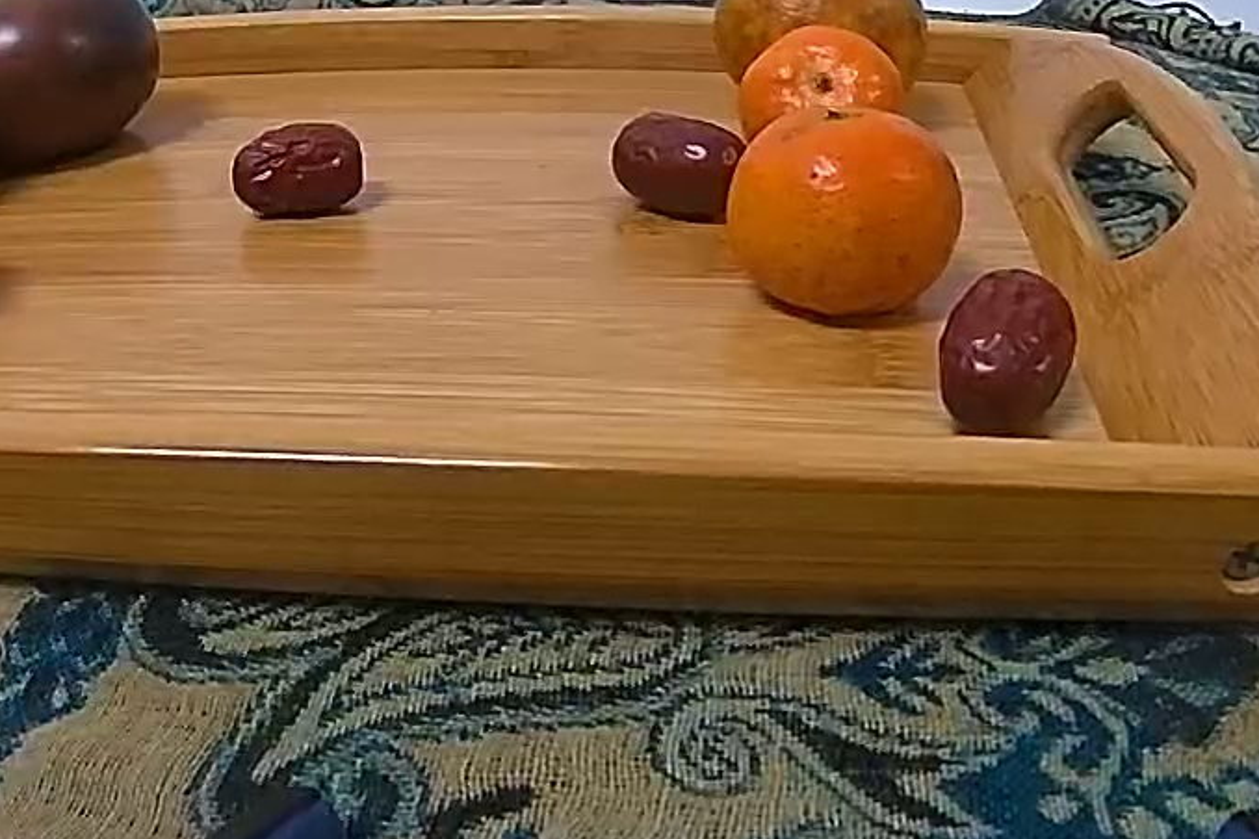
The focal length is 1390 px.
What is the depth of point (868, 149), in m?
0.233
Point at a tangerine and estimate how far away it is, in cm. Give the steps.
Location: (845, 208)
Edge pixels: (726, 211), (960, 211)
Apparent size = 960 - 726 = 234 px
Physical size ≈ 4.1 cm
Distance from the camera = focal length · physical size / apparent size = 1390 · 4.1 / 234 = 24.4 cm
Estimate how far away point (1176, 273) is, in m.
0.232
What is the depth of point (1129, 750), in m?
0.171
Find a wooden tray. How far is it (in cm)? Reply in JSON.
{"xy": [474, 385], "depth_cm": 22.2}
